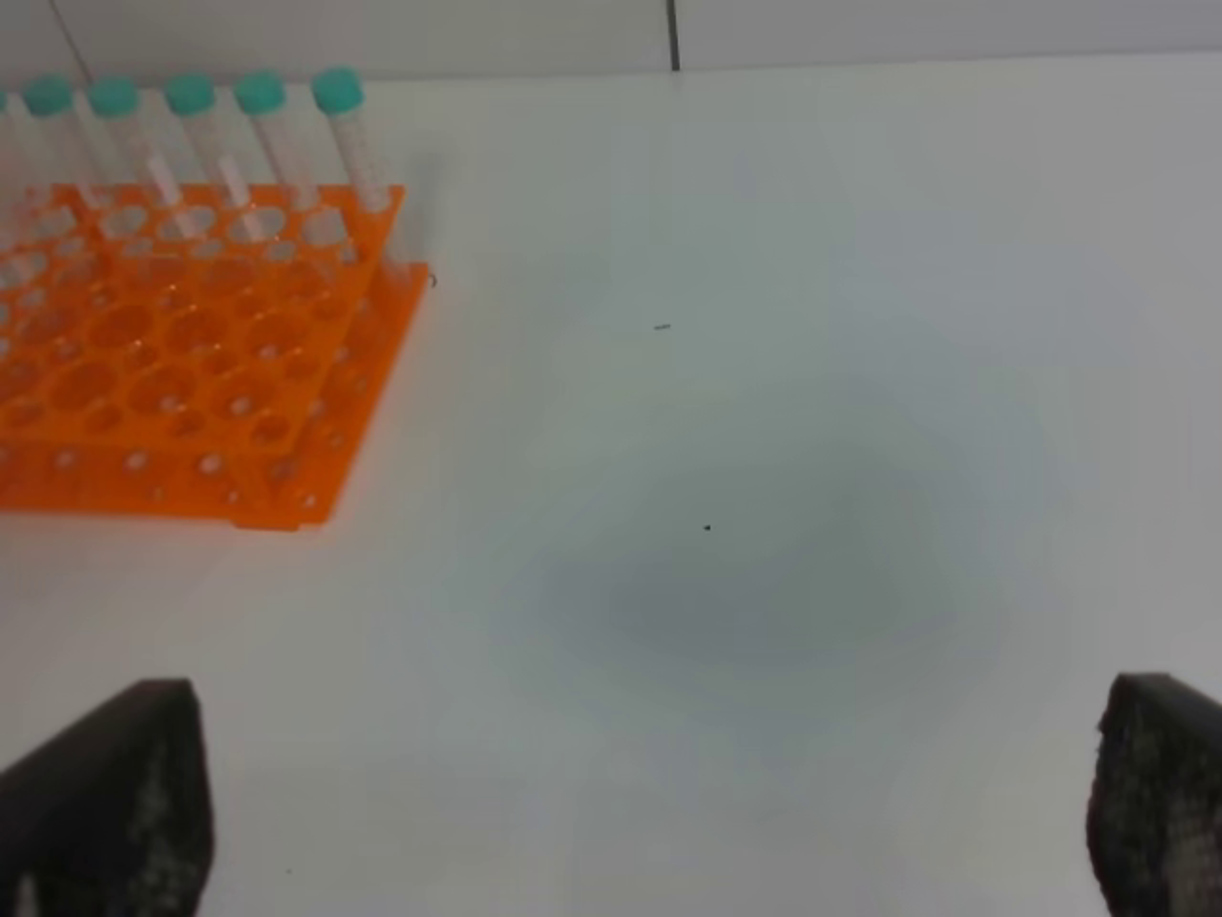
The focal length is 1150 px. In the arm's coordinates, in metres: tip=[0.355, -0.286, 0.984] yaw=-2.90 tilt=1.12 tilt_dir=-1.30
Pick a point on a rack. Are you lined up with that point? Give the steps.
Rack: at (172, 365)
Spot straight below the gripper: below the image
Offset right in the image ≈ -0.204 m
Offset up in the image ≈ 0.305 m
Image right, in the arm's axes = (cos(yaw), sin(yaw)) = (cos(-2.90), sin(-2.90)) = (-0.971, -0.239)
Image up, in the arm's axes = (-sin(yaw), cos(yaw)) = (0.239, -0.971)
Move = offset right × image right + offset up × image up = -0.204 × (-0.971, -0.239) + 0.305 × (0.239, -0.971) = (0.271, -0.247) m
New position = tip + move = (0.355, -0.286) + (0.271, -0.247) = (0.626, -0.533) m
Length of the move = √(0.271² + (-0.247)²) = 0.367 m
Lined up (within 0.02 m)? 0.367 ≥ 0.02, so no
